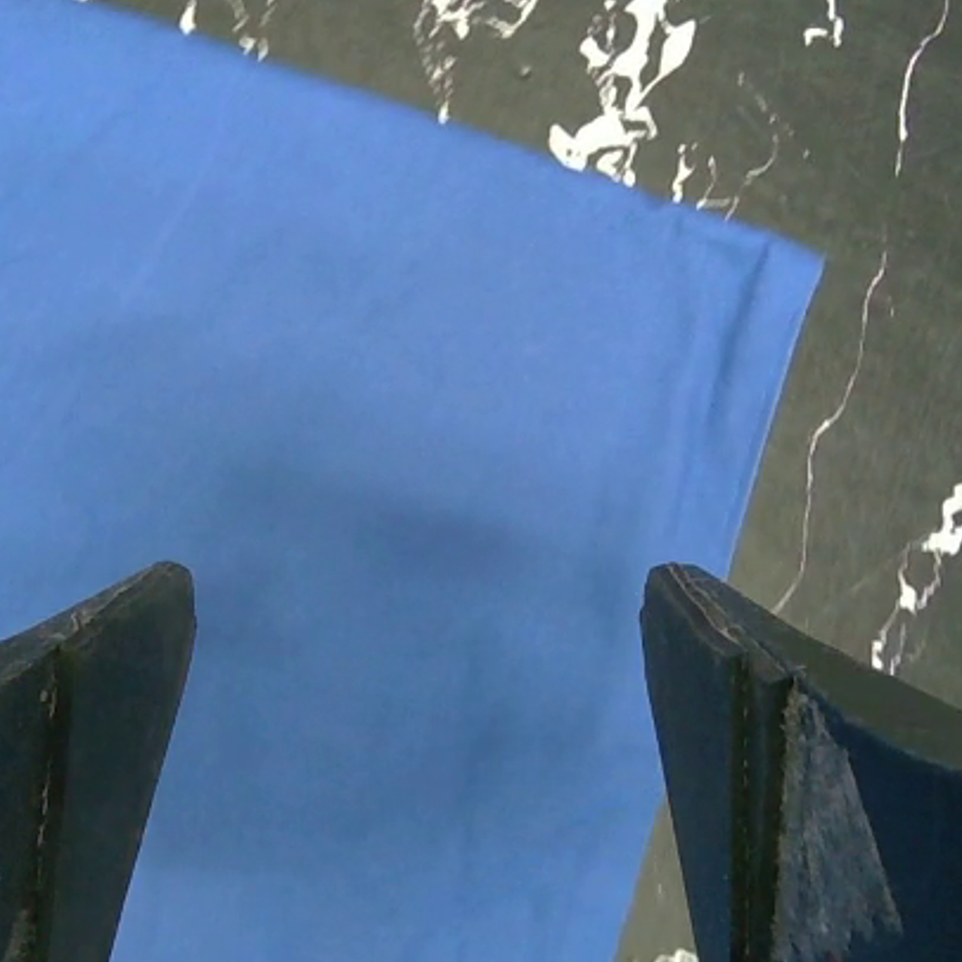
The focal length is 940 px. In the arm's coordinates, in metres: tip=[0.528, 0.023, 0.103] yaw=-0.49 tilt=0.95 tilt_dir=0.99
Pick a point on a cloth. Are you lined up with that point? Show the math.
Cloth: at (88, 294)
Going straight down, the gripper lands at: (382, 564)
Offset right in the image ~ -0.071 m
Offset up in the image ~ 0.064 m
Image right, in the arm's axes = (cos(yaw), sin(yaw)) = (cos(-0.49), sin(-0.49)) = (0.882, -0.471)
Image up, in the arm's axes = (-sin(yaw), cos(yaw)) = (0.471, 0.882)
Move = offset right * image right + offset up * image up = -0.071 * (0.882, -0.471) + 0.064 * (0.471, 0.882) = (-0.032, 0.090) m
New position = tip + move = (0.528, 0.023) + (-0.032, 0.090) = (0.496, 0.113) m
Length of the move = sqrt((-0.032)**2 + 0.090**2) = 0.096 m
Lined up (within 0.02 m)? 0.096 >= 0.02, so no
